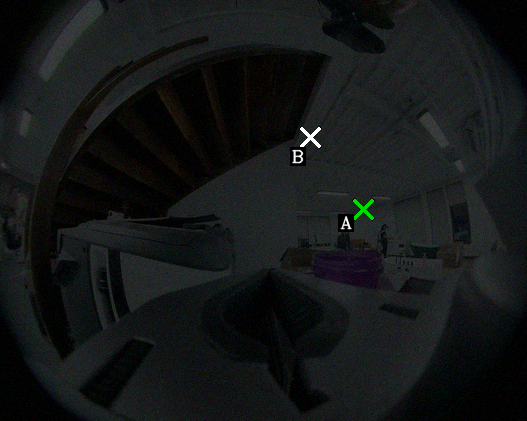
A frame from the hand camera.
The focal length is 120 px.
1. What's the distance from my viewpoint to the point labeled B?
roughly 156 cm
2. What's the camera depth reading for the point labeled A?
roughly 471 cm
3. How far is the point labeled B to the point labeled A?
roughly 496 cm
